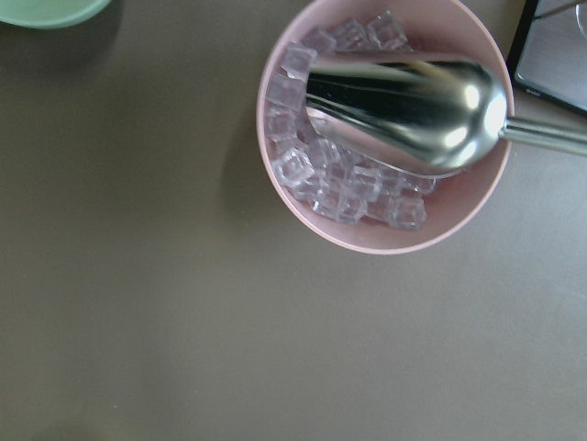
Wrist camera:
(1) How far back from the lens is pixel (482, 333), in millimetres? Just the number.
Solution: 457
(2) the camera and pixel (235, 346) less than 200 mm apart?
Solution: No
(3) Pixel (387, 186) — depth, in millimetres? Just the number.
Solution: 352
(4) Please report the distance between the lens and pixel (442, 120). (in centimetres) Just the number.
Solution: 29.7
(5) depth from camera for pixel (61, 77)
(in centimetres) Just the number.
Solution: 34.3
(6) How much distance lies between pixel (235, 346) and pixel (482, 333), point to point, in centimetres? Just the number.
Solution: 26.5
